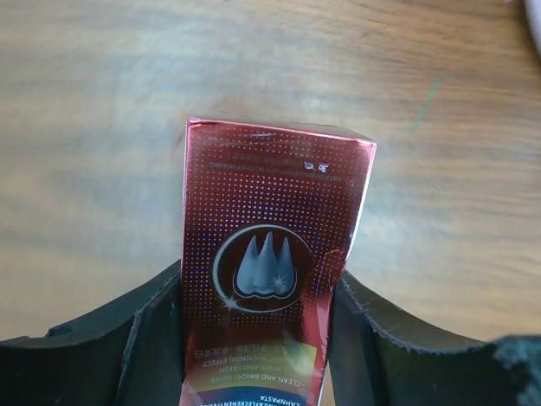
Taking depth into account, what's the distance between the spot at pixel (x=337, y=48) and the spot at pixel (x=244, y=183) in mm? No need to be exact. My estimate is 103 mm.
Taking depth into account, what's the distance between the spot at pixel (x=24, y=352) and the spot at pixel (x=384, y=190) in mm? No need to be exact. My estimate is 175 mm.
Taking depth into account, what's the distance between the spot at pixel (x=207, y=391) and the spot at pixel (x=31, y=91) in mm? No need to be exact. My estimate is 154 mm.
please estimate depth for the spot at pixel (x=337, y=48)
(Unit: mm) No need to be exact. That's 165 mm.
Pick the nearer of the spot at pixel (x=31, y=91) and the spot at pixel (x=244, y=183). The spot at pixel (x=244, y=183).
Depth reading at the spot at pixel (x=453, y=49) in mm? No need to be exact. 170 mm.
